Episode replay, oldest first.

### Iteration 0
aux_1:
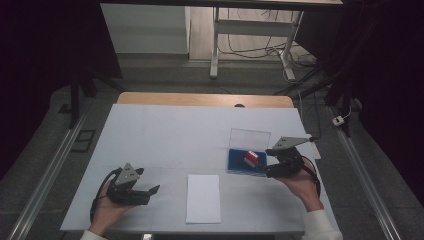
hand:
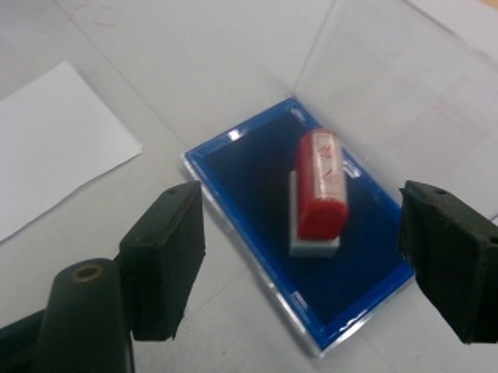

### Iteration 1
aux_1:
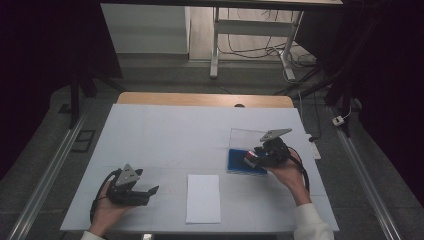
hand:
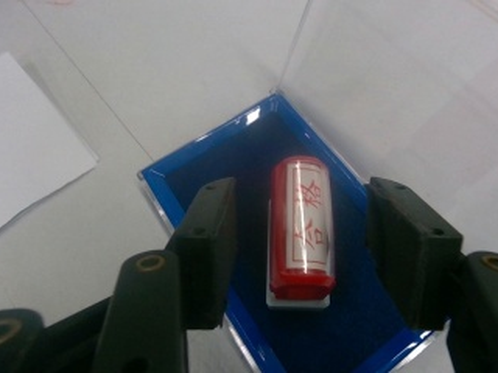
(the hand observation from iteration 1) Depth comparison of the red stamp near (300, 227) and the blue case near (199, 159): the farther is the blue case.
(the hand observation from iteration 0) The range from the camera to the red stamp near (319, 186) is 0.141 meters.
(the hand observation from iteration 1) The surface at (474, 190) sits 0.165 meters from the camera.
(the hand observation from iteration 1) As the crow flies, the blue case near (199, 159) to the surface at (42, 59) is 0.145 meters.
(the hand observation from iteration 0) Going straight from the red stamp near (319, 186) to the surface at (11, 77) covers 0.264 meters.
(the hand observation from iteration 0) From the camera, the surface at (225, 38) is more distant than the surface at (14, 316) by 0.101 meters.
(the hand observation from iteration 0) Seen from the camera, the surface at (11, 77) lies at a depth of 0.272 meters.
